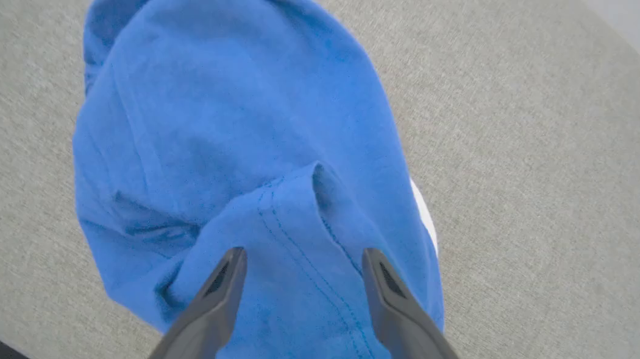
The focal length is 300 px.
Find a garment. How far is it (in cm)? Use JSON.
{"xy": [236, 147], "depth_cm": 11.9}
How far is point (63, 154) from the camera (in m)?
0.162
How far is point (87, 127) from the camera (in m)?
0.117
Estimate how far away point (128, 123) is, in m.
0.116
